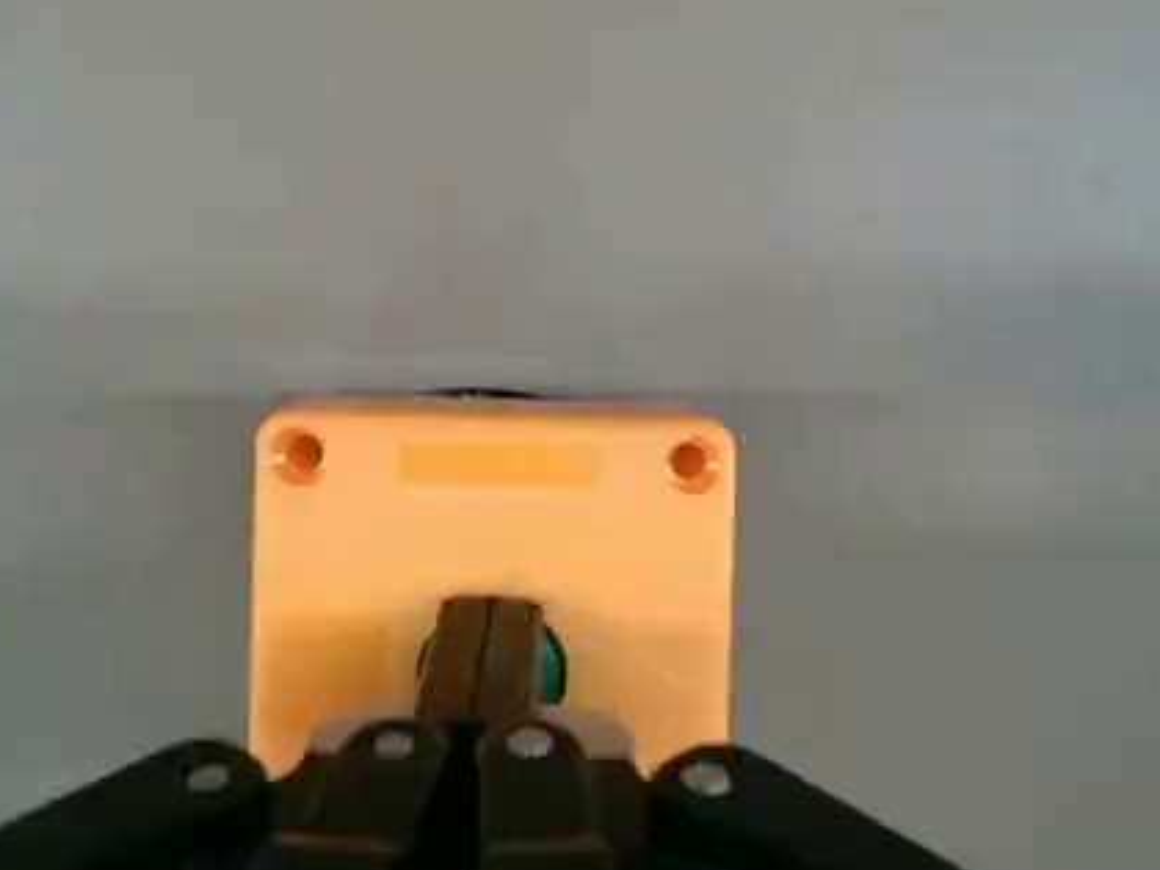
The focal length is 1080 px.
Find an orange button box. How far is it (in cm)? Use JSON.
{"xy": [357, 556], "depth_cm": 16.5}
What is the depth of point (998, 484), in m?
0.24
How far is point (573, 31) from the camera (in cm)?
22.7
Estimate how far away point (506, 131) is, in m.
0.23
